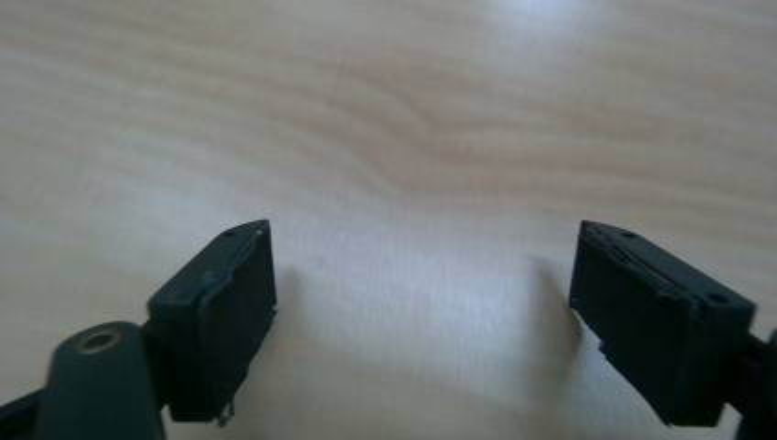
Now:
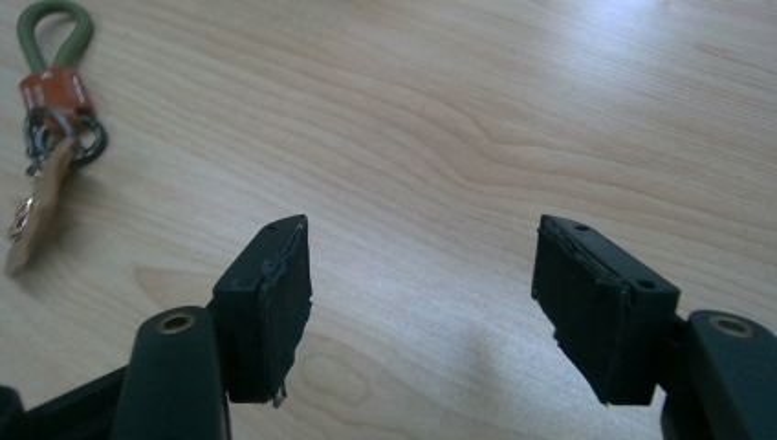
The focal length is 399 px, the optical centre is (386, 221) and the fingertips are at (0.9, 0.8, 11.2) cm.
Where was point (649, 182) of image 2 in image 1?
[653, 160]
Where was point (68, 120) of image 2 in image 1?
out of view
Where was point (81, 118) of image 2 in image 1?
out of view
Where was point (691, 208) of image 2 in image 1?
[713, 188]
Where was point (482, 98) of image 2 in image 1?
[415, 68]
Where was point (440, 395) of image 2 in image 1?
out of view
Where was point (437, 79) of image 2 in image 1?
[349, 48]
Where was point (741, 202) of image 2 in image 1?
[775, 172]
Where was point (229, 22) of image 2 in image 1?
out of view
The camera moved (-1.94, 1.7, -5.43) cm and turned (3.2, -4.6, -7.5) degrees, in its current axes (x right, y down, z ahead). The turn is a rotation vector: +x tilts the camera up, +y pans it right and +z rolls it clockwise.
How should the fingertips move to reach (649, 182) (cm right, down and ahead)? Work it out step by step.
In image 1: (653, 160)
Lens distortion: small
With the camera's turn undone = (653, 160) rotated by (-3.2, 4.6, 7.5) degrees = (705, 219)
Parallax in x = 705 - 649 = 56 px
Pixels from centre = 705 - 386 = 319 px
Depth = (focal length · move right - pixels from centre · move ahead) / parallax = (399 · (-1.94) - 319 · (-5.43)) / 56 = (-774.06 - (-1732.17)) / 56 = 958.11 / 56 = 17.1 cm
Right of the camera = (x - centre x) · depth / focal length = (649 - 386) · 17.1 / 399 = 11.3 cm
Down from the camera = (y - centre y) · depth / focal length = (182 - 221) · 17.1 / 399 = -1.7 cm
From the fingertips = (right, down, depth) - fingertips = (11.3, -1.7, 17.1) - (0.9, 0.8, 11.2) = (10.4, -2.5, 5.9) cm
Would the fingertips close on that exact spot? no
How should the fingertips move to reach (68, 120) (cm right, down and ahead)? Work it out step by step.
In image 1: out of view, so can't triangulate
Estimated depth ≈ 18.0 cm
Right of the camera ≈ -14.5 cm
Down from the camera ≈ -4.6 cm
From the fingertips = (right, down, depth) - fingertips = (-14.5, -4.6, 18.0) - (0.9, 0.8, 11.2) = (-15.4, -5.4, 6.8) cm
Would the fingertips close on that exact spot? no
